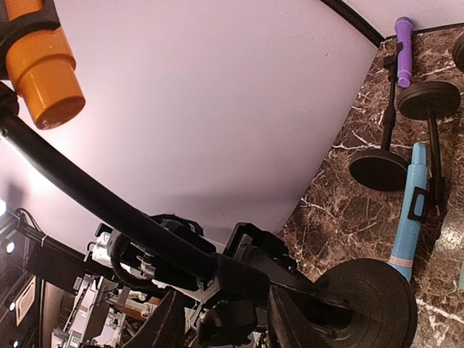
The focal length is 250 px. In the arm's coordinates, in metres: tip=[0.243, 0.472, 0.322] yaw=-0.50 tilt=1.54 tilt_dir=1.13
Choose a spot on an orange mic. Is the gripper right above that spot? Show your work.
Orange mic: at (40, 61)
Going straight down, the gripper lands at: (227, 300)
Offset right in the image ≈ 0.044 m (measured in the arm's xy plane; from this camera angle, the point appears left of the landing spot)
Offset up in the image ≈ 0.028 m
Image right, in the arm's axes = (cos(yaw), sin(yaw)) = (cos(-0.50), sin(-0.50)) = (0.878, -0.479)
Image up, in the arm's axes = (-sin(yaw), cos(yaw)) = (0.479, 0.878)
Move = offset right × image right + offset up × image up = 0.044 × (0.878, -0.479) + 0.028 × (0.479, 0.878) = (0.052, 0.004) m
New position = tip + move = (0.243, 0.472) + (0.052, 0.004) = (0.295, 0.476) m
Distance to move = √(0.052² + 0.004²) = 0.052 m
Lined up (within 0.02 m)? 0.052 ≥ 0.02, so no
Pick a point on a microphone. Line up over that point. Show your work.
Microphone: at (413, 209)
Going straight down, the gripper lands at: (227, 300)
Offset right in the image ≈ 0.061 m
Offset up in the image ≈ 0.152 m
Image right, in the arm's axes = (cos(yaw), sin(yaw)) = (cos(-0.50), sin(-0.50)) = (0.878, -0.479)
Image up, in the arm's axes = (-sin(yaw), cos(yaw)) = (0.479, 0.878)
Move = offset right × image right + offset up × image up = 0.061 × (0.878, -0.479) + 0.152 × (0.479, 0.878) = (0.126, 0.104) m
New position = tip + move = (0.243, 0.472) + (0.126, 0.104) = (0.369, 0.576) m
Distance to move = √(0.126² + 0.104²) = 0.163 m
Already lined up (within 0.02 m)? 0.163 ≥ 0.02, so no
